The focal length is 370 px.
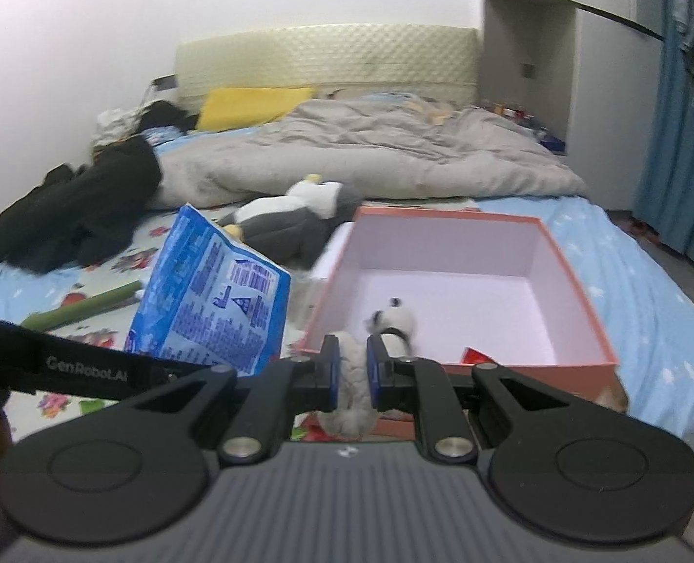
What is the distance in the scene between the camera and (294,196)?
685mm

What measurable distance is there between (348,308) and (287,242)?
16.8 cm

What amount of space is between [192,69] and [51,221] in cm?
166.4

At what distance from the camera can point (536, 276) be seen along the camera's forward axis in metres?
0.55

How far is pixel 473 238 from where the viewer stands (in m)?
0.58

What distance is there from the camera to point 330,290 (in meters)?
0.41

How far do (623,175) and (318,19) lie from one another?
7.029 feet

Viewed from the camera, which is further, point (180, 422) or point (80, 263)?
point (80, 263)

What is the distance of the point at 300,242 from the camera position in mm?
634

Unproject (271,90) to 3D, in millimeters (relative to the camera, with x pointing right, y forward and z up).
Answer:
(-439, 1841, 1090)

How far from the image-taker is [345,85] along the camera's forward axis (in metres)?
1.88

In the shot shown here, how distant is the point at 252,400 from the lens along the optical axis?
81 mm

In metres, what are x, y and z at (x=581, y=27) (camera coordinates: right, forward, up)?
(1.237, 1.239, 1.310)

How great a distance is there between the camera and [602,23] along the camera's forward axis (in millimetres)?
1201

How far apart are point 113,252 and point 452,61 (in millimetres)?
1995

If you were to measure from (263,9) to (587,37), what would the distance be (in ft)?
6.13

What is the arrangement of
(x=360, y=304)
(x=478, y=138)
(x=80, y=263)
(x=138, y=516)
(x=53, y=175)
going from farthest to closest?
1. (x=478, y=138)
2. (x=53, y=175)
3. (x=80, y=263)
4. (x=360, y=304)
5. (x=138, y=516)

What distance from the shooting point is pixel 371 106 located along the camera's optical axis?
4.021 feet

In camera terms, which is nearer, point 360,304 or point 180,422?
point 180,422

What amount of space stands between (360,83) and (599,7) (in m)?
1.50

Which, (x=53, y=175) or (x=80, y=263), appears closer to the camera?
(x=80, y=263)

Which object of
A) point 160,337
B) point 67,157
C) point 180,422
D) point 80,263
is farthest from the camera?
point 67,157

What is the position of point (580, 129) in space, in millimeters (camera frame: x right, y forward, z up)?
(1313, 1598, 832)
